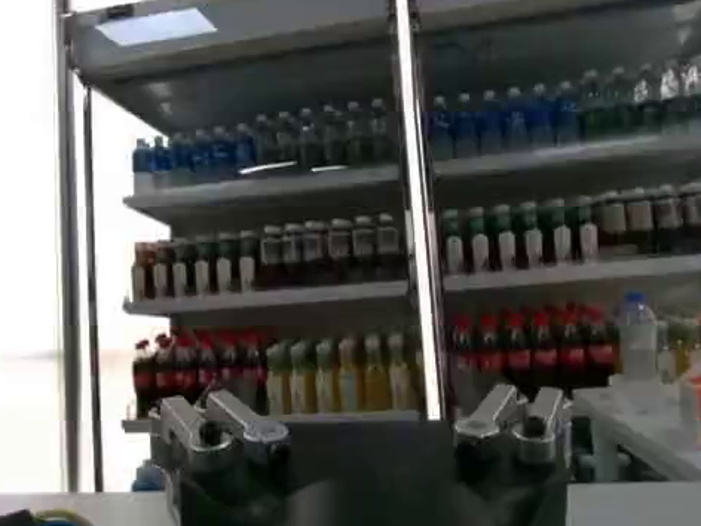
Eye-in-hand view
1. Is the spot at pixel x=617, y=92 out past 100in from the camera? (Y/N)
N.
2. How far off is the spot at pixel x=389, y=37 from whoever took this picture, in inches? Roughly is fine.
I'd estimate 54in.
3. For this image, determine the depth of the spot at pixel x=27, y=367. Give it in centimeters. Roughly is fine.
228cm or so.
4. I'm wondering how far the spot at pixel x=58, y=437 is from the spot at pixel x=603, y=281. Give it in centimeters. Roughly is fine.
Around 238cm.
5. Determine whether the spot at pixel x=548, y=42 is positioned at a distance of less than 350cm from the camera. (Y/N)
Y.
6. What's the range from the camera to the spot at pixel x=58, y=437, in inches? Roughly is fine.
Close to 88in.
